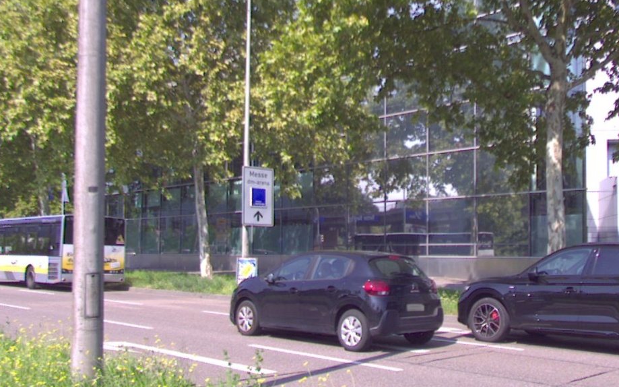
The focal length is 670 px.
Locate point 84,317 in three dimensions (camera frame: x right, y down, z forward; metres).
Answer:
(-4.95, 2.69, 15.33)

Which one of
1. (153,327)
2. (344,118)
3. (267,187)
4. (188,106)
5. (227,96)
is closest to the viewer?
(153,327)

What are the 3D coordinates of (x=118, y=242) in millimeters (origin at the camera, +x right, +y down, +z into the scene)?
(-6959, 1774, 25456)

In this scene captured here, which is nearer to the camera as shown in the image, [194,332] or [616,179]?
[194,332]

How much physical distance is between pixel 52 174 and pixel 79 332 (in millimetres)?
23153

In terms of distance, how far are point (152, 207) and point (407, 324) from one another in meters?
55.3

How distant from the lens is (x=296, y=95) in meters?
17.8

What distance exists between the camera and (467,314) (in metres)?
8.72

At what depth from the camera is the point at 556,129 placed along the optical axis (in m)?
15.0

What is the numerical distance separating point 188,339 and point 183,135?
1979 centimetres

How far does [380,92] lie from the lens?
59.4 feet

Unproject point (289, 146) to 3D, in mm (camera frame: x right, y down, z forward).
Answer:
(-670, -1608, 24295)

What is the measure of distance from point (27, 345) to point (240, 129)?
14.8 m

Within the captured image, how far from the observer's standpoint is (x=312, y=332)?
10.4 meters

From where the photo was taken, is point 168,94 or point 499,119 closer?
point 499,119

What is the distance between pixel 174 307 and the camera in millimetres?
19128

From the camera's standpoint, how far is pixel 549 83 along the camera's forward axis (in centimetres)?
1592

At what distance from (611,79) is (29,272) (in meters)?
21.5

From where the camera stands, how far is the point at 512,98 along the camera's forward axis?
603 inches

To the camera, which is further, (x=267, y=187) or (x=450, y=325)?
(x=267, y=187)

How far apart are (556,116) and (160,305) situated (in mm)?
12293

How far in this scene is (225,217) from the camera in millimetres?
22370

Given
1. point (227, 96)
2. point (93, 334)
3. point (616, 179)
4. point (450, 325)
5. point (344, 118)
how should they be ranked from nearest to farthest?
1. point (450, 325)
2. point (93, 334)
3. point (344, 118)
4. point (227, 96)
5. point (616, 179)
